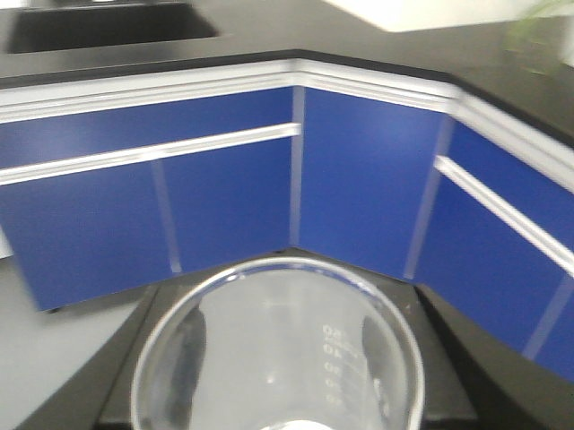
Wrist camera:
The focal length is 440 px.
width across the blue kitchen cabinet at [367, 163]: 33.5 cm
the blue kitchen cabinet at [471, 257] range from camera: 107.4 cm
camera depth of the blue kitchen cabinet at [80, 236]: 115.1 cm
